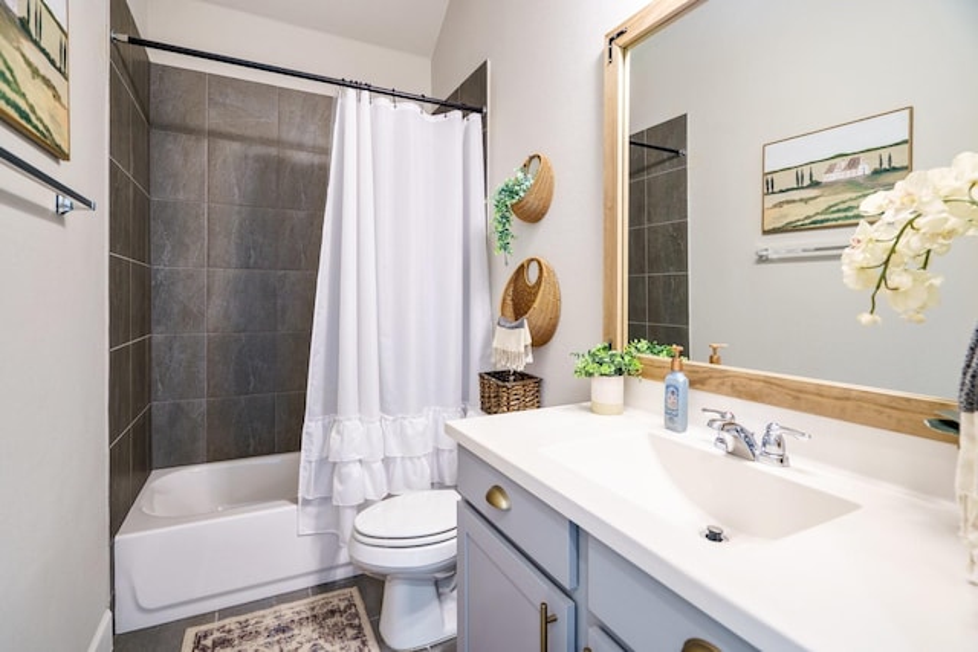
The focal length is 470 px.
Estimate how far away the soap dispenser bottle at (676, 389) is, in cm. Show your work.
Edges: (678, 345), (675, 432)
Real size ~ 21.2 cm
Size in pixels = sqrt((678 - 675)**2 + (432 - 345)**2) = 87 px
Distance from the camera = focal length * real size / size in pixels = 470 * 21.2 / 87 = 114.5 cm
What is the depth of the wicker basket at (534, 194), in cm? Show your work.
Edges: (543, 155), (527, 223)
Real size ~ 25.9 cm
Size in pixels = sqrt((543 - 527)**2 + (223 - 155)**2) = 70 px
Distance from the camera = focal length * real size / size in pixels = 470 * 25.9 / 70 = 173.9 cm
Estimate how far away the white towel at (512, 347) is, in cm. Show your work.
Edges: (512, 320), (512, 371)
Real size ~ 18.6 cm
Size in pixels = 371 - 320 = 51 px
Distance from the camera = focal length * real size / size in pixels = 470 * 18.6 / 51 = 171.4 cm
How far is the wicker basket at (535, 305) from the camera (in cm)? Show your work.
Edges: (534, 256), (534, 348)
Real size ~ 33.7 cm
Size in pixels = 348 - 256 = 92 px
Distance from the camera = focal length * real size / size in pixels = 470 * 33.7 / 92 = 172.2 cm
